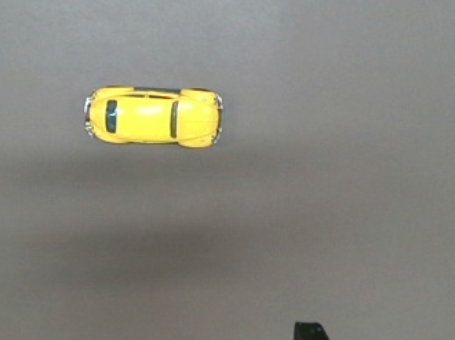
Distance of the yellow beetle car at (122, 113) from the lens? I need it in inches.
approximately 16.3 inches
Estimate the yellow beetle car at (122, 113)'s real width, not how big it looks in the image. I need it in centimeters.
approximately 4.6 centimeters
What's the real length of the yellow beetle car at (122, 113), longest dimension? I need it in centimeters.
approximately 11.0 centimeters
